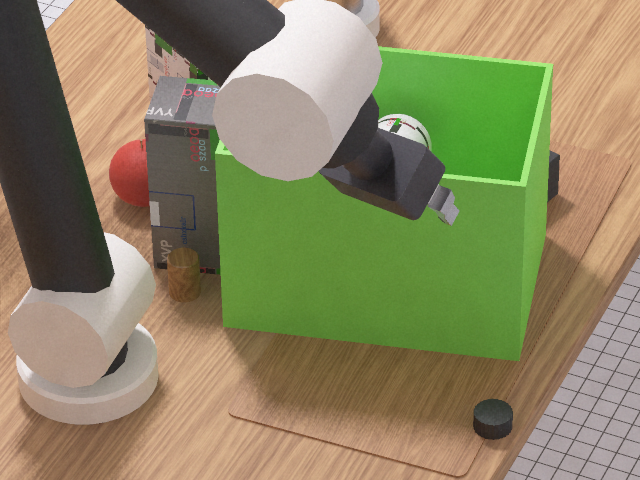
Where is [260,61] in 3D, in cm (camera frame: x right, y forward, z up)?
(-4.8, 234.4, 14.3)

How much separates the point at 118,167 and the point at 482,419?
0.51m

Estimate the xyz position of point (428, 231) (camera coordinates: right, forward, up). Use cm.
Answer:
(10.4, 280.8, 0.8)

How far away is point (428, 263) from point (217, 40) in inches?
20.75

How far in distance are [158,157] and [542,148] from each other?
1.256 feet

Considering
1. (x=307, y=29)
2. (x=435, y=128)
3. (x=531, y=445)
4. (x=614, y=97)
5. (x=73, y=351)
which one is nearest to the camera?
(x=307, y=29)

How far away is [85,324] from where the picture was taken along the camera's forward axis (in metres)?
2.75

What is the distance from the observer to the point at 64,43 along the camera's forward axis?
10.910 feet

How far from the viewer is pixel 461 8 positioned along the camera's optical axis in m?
3.37

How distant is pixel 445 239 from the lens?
2.81 meters

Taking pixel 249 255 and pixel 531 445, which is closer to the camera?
pixel 249 255

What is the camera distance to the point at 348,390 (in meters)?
2.86

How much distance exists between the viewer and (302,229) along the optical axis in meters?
2.84

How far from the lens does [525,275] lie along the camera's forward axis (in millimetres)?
2853

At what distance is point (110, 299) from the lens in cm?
278.0

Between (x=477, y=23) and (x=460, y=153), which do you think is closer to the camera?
(x=460, y=153)

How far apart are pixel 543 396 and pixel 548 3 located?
2.203 ft
